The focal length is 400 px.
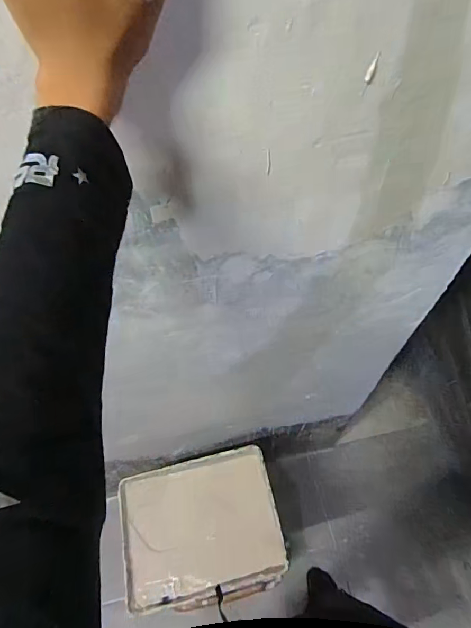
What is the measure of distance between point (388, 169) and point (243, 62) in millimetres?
188

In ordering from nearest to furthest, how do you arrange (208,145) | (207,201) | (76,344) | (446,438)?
(76,344) < (208,145) < (207,201) < (446,438)

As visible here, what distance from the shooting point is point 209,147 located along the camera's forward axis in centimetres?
35.2

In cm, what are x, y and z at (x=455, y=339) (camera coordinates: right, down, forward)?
(60.7, 7.1, 110.3)

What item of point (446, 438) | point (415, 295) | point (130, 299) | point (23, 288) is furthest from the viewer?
point (446, 438)

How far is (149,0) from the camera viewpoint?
0.760 ft

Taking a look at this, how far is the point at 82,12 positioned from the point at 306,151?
21.4 cm

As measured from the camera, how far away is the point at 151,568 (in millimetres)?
880

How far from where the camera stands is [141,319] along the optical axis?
542 mm

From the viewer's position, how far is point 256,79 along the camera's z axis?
311mm

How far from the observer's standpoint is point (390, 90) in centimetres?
33.6

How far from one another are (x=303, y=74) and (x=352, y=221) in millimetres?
190

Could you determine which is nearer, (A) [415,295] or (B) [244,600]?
(A) [415,295]

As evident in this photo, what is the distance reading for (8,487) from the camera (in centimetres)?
19.4

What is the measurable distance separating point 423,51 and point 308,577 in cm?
135.9

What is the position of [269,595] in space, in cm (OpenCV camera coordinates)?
(10.3, 85.4, 121.4)

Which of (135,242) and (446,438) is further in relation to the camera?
(446,438)

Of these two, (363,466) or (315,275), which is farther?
(363,466)

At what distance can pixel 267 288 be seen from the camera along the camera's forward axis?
53.7 cm

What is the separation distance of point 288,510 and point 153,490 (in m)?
0.580

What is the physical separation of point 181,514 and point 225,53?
92.6 centimetres

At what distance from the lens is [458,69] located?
329mm

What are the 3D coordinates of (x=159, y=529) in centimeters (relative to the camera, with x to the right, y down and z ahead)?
(-17.5, 49.5, 91.9)
